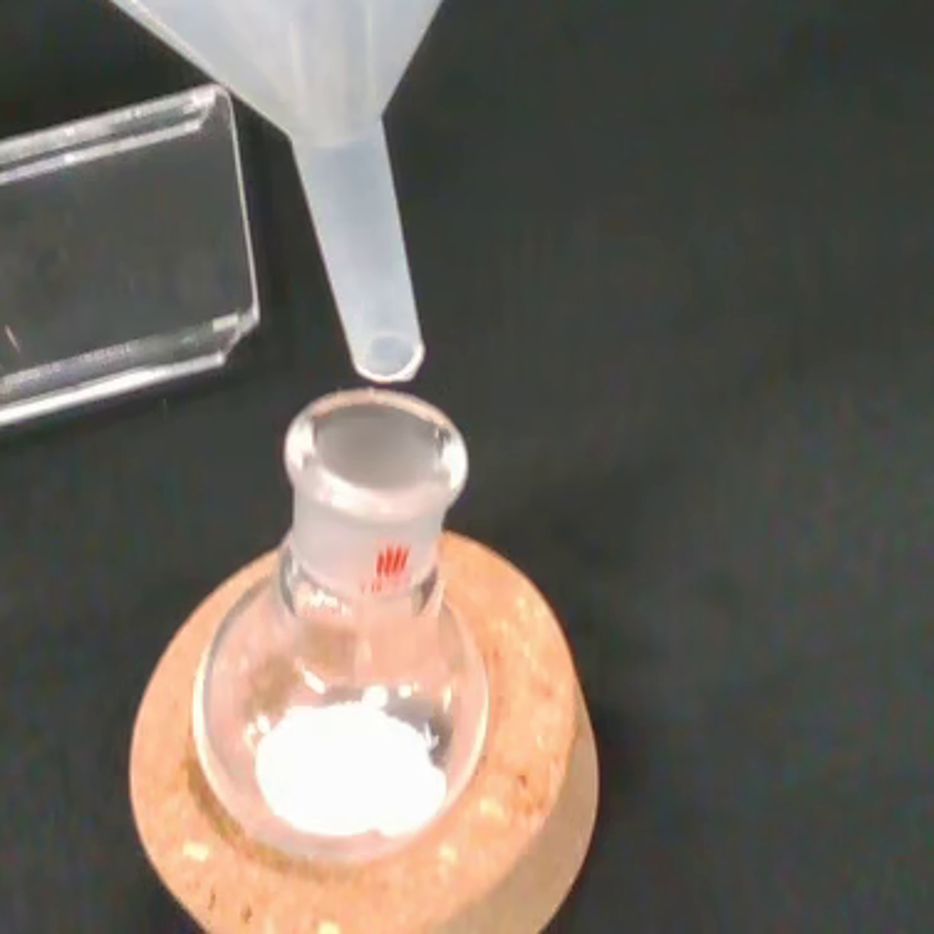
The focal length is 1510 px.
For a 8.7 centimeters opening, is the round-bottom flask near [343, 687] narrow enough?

yes

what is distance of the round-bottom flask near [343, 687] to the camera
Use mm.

238

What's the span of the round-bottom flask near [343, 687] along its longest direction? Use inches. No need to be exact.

3

